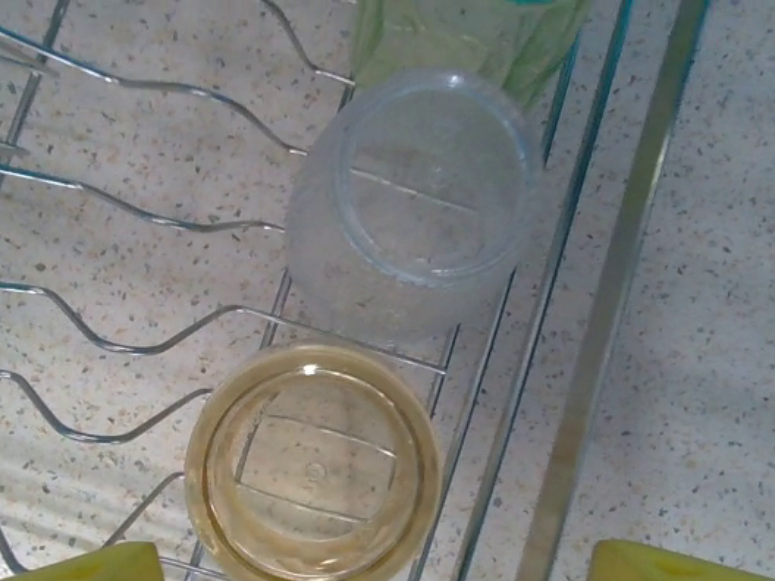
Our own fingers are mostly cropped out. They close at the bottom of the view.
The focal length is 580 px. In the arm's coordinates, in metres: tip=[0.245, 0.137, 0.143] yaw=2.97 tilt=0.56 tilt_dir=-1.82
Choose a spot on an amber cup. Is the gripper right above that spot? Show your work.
Amber cup: at (313, 470)
Where the gripper would land: (355, 479)
Offset right in the picture ≈ -0.017 m
Offset up in the picture ≈ 0.004 m
Picture right, in the arm's axes = (cos(yaw), sin(yaw)) = (cos(2.97), sin(2.97)) = (-0.985, 0.171)
Picture up, in the arm's axes = (-sin(yaw), cos(yaw)) = (-0.171, -0.985)
Move = offset right × picture right + offset up × picture up = -0.017 × (-0.985, 0.171) + 0.004 × (-0.171, -0.985) = (0.016, -0.007) m
Target = tip + move = (0.245, 0.137) + (0.016, -0.007) = (0.261, 0.130) m
Length of the move = √(0.016² + (-0.007)²) = 0.017 m
Lined up (within 0.02 m)? 0.017 < 0.02, so yes
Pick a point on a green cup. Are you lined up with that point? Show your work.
Green cup: at (467, 37)
Where the gripper would land: (355, 479)
Offset right in the picture ≈ 0.029 m
Offset up in the picture ≈ 0.129 m
Picture right, in the arm's axes = (cos(yaw), sin(yaw)) = (cos(2.97), sin(2.97)) = (-0.985, 0.171)
Picture up, in the arm's axes = (-sin(yaw), cos(yaw)) = (-0.171, -0.985)
Move = offset right × picture right + offset up × picture up = 0.029 × (-0.985, 0.171) + 0.129 × (-0.171, -0.985) = (-0.051, -0.122) m
Target = tip + move = (0.245, 0.137) + (-0.051, -0.122) = (0.194, 0.015) m
Length of the move = √((-0.051)² + (-0.122)²) = 0.132 m
Lined up (within 0.02 m)? 0.132 ≥ 0.02, so no
